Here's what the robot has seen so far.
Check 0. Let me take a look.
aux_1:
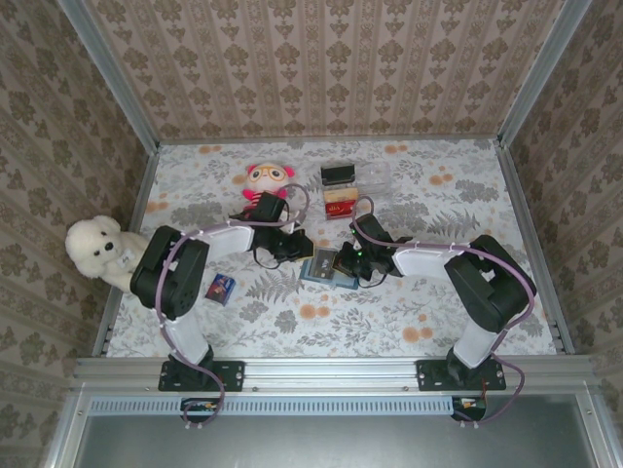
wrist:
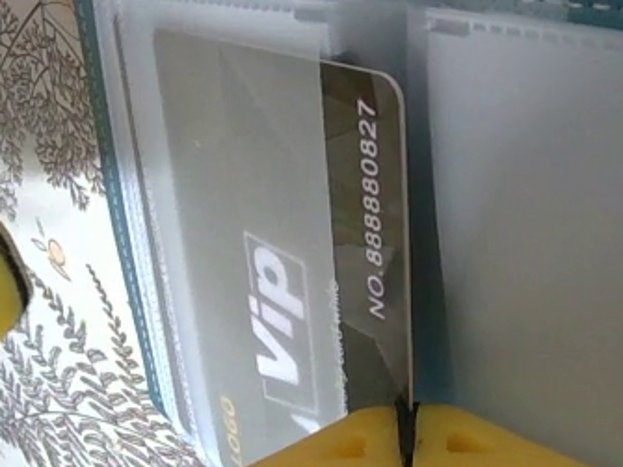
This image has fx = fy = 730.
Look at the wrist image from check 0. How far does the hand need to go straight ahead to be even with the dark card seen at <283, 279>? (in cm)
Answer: Around 2.1 cm forward.
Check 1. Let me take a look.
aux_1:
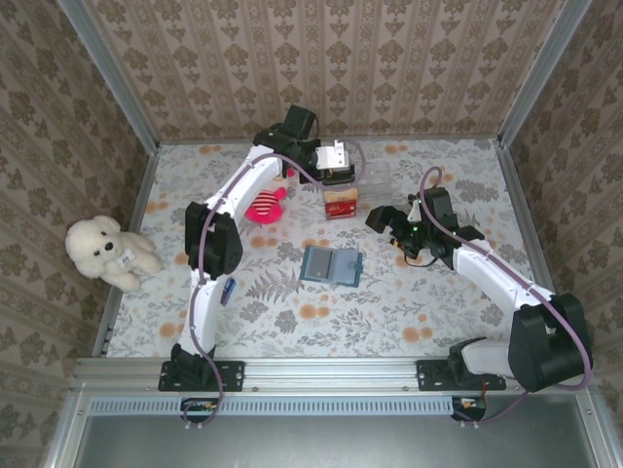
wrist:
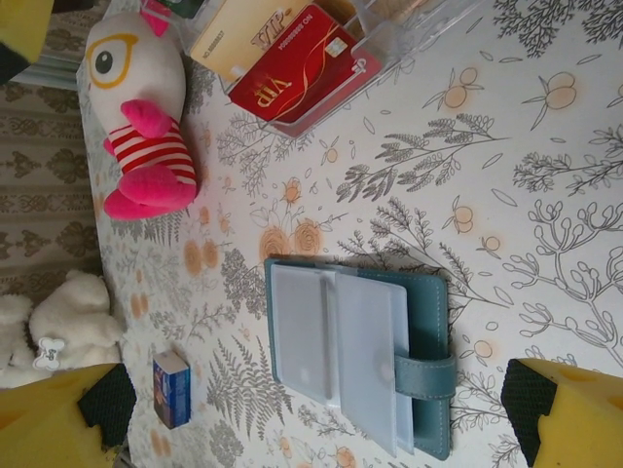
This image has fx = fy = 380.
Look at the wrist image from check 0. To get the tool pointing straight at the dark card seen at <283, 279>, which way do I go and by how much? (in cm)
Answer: The offset is 1.8 cm to the left and 1.1 cm up.
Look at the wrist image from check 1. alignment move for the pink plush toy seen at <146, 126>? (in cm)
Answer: Move the gripper 14.7 cm to the left and 1.6 cm up.
